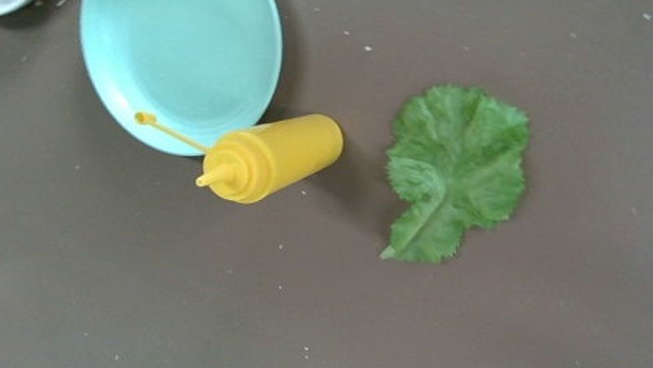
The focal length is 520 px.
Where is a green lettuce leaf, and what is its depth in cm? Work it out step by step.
Position in the image: (456, 155)
Endpoints: (450, 256), (461, 87)
Size in pixels = √((461 - 450)² + (256 - 87)²) = 169 px
Physical size ≈ 14.3 cm
Depth = focal length · physical size / size in pixels = 520 · 14.3 / 169 = 44.0 cm
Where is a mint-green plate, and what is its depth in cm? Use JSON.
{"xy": [179, 16], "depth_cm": 46.5}
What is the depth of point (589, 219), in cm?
42.3
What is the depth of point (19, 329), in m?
0.613
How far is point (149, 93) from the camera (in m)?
0.488
